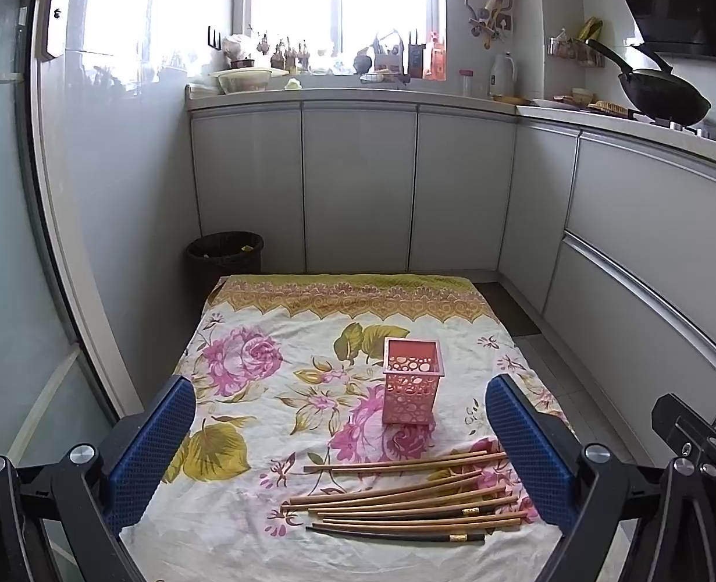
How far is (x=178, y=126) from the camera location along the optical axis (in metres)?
0.971

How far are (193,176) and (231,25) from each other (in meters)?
1.004

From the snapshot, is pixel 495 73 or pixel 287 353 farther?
pixel 495 73

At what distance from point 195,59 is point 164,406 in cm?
140.3

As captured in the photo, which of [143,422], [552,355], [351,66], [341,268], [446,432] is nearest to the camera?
[143,422]

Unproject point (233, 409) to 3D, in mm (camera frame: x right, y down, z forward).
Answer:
(-183, 177, 491)

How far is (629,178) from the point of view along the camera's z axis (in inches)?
26.51

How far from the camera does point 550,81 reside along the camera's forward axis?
4.225 feet

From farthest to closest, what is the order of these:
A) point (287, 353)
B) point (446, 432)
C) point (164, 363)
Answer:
point (164, 363), point (287, 353), point (446, 432)

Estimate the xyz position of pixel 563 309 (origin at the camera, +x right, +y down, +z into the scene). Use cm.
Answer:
(66.0, 6.3, 101.9)

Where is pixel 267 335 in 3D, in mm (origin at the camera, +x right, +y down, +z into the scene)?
(-167, 83, 653)

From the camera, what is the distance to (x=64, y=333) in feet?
1.180

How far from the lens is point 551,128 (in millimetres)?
977

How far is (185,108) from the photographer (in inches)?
39.81

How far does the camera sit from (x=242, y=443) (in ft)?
1.432

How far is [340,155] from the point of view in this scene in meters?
1.188

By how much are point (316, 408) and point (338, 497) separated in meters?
0.159

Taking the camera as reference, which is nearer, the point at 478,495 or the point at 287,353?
the point at 478,495

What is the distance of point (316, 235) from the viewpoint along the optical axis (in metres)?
1.324

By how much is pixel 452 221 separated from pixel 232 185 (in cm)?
84.2

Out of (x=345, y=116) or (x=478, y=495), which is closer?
(x=478, y=495)

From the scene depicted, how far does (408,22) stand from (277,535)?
2077 millimetres

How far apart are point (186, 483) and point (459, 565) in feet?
1.093
